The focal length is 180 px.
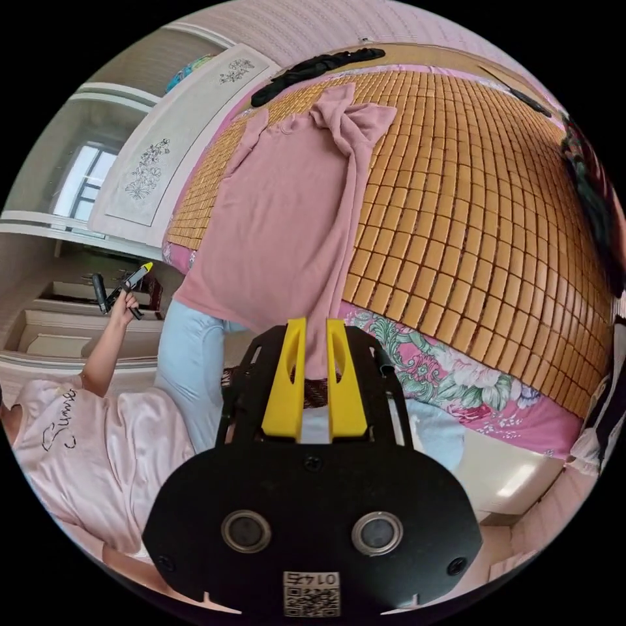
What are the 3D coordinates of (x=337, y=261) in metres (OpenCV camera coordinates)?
(0.033, -0.083, 0.255)

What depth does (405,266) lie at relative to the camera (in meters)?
0.219

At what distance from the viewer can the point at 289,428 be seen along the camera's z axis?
5.9 cm

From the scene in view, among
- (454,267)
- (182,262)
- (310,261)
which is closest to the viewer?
(454,267)

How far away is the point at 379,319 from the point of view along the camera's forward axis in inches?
9.24

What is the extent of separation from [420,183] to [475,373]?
0.920 feet

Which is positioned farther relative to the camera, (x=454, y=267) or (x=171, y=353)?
(x=171, y=353)

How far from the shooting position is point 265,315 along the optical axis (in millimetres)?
342

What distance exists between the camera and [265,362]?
0.084 metres

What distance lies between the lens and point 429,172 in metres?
0.197

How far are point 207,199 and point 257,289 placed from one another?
0.530 metres

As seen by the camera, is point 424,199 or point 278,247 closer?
point 424,199

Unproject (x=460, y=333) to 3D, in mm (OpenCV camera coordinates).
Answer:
(178, 17, 182)

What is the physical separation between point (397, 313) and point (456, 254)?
0.114 m

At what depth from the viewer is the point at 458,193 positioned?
0.177 metres

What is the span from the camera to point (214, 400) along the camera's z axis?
36.3 cm

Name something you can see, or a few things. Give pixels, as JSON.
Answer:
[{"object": "bed", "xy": [469, 195]}, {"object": "pink long sleeve", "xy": [287, 195]}]

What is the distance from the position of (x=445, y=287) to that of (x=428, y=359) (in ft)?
0.303
